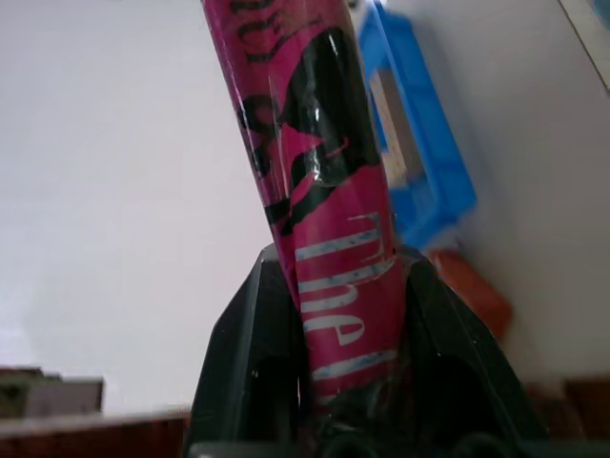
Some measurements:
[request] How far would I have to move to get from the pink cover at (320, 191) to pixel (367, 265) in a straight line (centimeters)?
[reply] 1.4
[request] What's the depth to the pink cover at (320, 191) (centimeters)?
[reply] 5.7
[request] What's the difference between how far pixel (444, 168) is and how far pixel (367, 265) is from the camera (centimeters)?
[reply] 37.4
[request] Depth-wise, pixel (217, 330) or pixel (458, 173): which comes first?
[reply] pixel (217, 330)
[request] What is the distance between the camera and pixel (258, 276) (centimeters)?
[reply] 6.9
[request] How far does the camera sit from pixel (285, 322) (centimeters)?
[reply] 6.0
